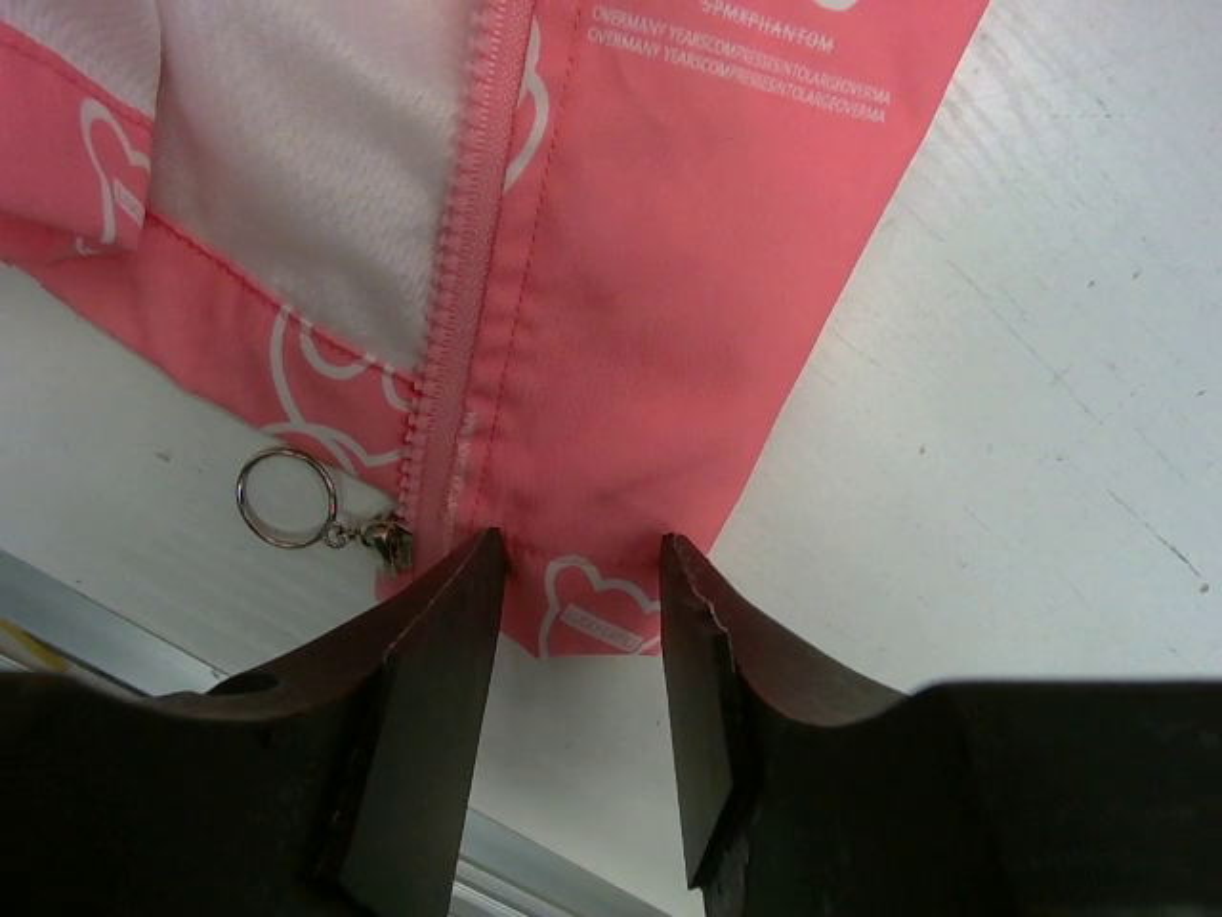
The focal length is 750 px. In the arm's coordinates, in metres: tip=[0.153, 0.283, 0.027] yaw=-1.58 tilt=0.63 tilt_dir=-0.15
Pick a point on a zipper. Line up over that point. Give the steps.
Zipper: at (489, 151)
Spot straight below the gripper: (579, 552)
Gap right in the image: about -0.016 m
Gap up in the image: about 0.075 m
Image right, in the arm's axes = (cos(yaw), sin(yaw)) = (cos(-1.58), sin(-1.58)) = (-0.009, -1.000)
Image up, in the arm's axes = (-sin(yaw), cos(yaw)) = (1.000, -0.009)
Move = gap right * image right + gap up * image up = -0.016 * (-0.009, -1.000) + 0.075 * (1.000, -0.009) = (0.075, 0.015) m
New position = tip + move = (0.153, 0.283) + (0.075, 0.015) = (0.228, 0.298) m
Length of the move = sqrt(0.075^2 + 0.015^2) = 0.076 m
Lined up before moving (within 0.02 m)? 0.076 >= 0.02, so no
